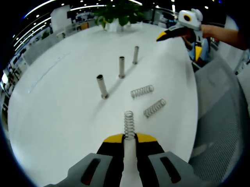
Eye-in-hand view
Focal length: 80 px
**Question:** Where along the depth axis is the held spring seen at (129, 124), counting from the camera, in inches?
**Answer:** 5.4 inches.

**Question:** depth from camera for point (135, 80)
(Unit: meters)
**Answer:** 0.206 meters.

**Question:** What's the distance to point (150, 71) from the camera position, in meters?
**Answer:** 0.232 meters.

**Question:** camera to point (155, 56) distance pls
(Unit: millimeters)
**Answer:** 287 millimeters.

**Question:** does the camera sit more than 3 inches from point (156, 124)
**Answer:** Yes.

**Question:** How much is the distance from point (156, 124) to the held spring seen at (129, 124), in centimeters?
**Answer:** 5.4 centimeters.

